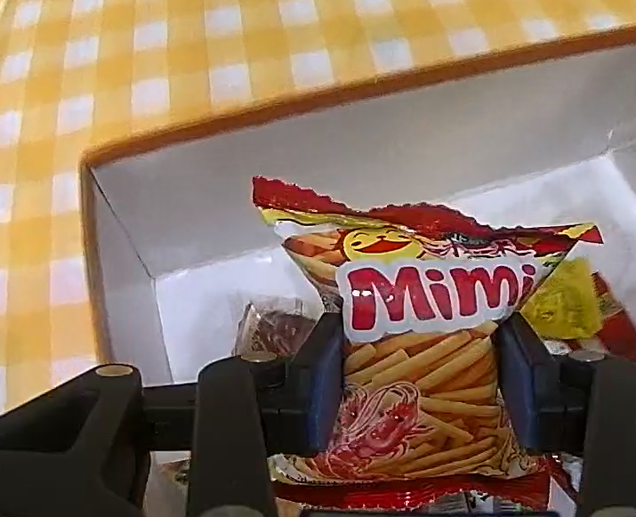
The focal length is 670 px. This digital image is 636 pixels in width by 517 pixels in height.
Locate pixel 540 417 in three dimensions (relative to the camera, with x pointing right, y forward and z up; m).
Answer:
(0.035, 0.102, -0.027)

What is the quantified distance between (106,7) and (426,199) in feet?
0.994

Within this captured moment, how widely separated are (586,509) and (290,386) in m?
0.056

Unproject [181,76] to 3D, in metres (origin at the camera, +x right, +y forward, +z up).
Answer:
(-0.097, 0.439, 0.122)

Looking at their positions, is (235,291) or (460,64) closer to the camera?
(460,64)

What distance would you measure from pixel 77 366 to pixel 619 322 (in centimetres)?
28.7

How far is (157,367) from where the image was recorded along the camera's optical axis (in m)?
0.313

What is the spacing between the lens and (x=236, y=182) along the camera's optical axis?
0.313 m

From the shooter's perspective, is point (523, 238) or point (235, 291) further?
point (235, 291)

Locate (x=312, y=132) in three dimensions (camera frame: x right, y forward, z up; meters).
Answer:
(-0.003, 0.296, 0.056)

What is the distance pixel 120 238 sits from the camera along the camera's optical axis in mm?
310

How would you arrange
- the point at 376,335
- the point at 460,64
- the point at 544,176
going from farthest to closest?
the point at 544,176, the point at 460,64, the point at 376,335

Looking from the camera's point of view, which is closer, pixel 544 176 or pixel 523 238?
pixel 523 238

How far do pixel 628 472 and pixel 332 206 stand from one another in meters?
0.099

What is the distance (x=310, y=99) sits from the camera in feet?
0.909

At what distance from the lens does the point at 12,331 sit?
354 millimetres

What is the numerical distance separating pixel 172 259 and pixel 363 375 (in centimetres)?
23.3

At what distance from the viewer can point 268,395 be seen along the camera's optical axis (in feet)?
0.348

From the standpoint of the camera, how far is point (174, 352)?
0.345 meters

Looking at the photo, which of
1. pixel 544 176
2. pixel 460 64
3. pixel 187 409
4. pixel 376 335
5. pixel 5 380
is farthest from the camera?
pixel 544 176

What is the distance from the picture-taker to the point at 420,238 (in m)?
0.146

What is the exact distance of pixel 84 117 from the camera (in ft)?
1.400

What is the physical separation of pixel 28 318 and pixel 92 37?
22.5 centimetres
